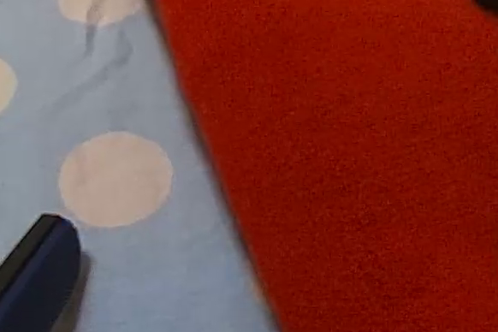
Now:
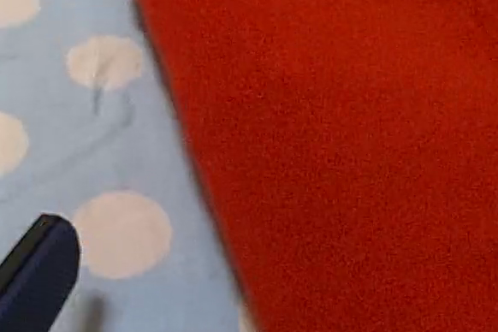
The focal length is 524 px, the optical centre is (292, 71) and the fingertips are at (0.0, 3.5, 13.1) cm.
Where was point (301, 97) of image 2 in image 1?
[299, 33]
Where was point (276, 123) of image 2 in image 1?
[274, 61]
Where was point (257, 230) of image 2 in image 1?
[258, 178]
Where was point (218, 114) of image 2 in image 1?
[213, 52]
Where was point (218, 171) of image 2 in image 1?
[215, 113]
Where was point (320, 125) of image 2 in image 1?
[320, 62]
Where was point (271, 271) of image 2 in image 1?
[274, 224]
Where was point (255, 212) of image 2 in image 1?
[255, 158]
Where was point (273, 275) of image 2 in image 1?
[276, 229]
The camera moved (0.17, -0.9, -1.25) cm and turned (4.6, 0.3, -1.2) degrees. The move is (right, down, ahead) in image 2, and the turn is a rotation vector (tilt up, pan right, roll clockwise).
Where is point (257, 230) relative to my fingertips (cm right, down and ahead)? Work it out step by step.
In image 1: (258, 178)
Lens distortion: too large to triangulate
Depth by eye ≈ 12.7 cm
Right of the camera ≈ -0.9 cm
Down from the camera ≈ 4.0 cm
Offset = (right, down, depth) - fingertips = (-0.9, 4.0, 12.7) - (0.0, 3.5, 13.1) = (-0.9, 0.5, -0.4) cm
If I closed now, would that point be between the fingertips? yes
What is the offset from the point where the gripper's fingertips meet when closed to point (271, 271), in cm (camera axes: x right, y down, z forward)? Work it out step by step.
In image 1: (274, 224)
Lens distortion: too large to triangulate
Depth by eye ≈ 11.9 cm
Right of the camera ≈ -0.5 cm
Down from the camera ≈ 4.8 cm
Offset = (right, down, depth) - fingertips = (-0.5, 4.8, 11.9) - (0.0, 3.5, 13.1) = (-0.5, 1.3, -1.2) cm
If I closed now, would that point be between the fingertips? yes
